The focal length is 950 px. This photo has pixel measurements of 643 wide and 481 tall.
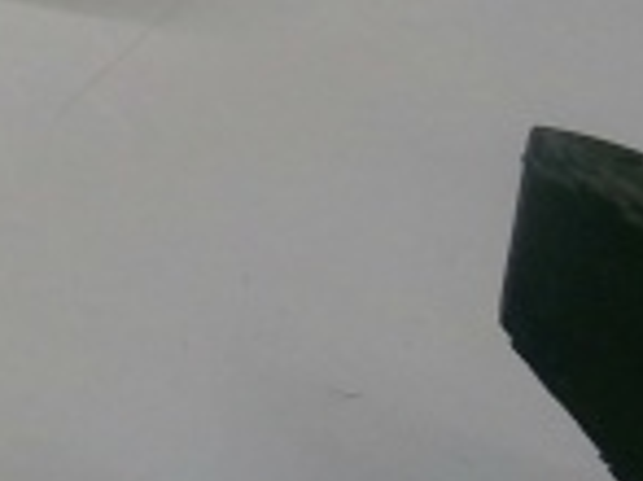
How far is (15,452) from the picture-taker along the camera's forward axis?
0.172 m

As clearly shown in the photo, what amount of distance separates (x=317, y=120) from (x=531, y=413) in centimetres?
10.4

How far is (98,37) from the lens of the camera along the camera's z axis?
29.3cm

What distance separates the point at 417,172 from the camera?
24.3 cm

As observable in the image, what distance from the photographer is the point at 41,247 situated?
0.216 meters

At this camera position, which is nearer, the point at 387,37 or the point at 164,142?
the point at 164,142

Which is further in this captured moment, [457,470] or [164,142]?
[164,142]

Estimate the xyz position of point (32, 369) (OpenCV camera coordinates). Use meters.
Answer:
(-0.058, 0.026, 0.187)

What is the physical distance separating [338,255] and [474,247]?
3.0 cm

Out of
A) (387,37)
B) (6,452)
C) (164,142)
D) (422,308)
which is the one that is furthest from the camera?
(387,37)

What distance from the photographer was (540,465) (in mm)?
179

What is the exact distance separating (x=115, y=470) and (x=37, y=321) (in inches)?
1.68

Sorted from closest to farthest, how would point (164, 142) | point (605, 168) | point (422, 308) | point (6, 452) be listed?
point (605, 168)
point (6, 452)
point (422, 308)
point (164, 142)

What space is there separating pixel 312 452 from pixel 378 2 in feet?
0.592

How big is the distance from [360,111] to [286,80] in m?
0.026

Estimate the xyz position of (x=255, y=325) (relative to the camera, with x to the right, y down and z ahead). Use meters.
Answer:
(-0.014, 0.017, 0.200)

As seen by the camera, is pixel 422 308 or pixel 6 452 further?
pixel 422 308

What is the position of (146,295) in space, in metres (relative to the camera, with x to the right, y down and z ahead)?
(-0.038, 0.012, 0.206)

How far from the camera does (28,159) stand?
24.1 cm

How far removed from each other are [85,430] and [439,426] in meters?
0.065

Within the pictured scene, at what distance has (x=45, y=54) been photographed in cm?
28.5

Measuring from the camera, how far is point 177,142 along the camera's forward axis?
24.9 centimetres

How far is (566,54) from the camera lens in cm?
28.9
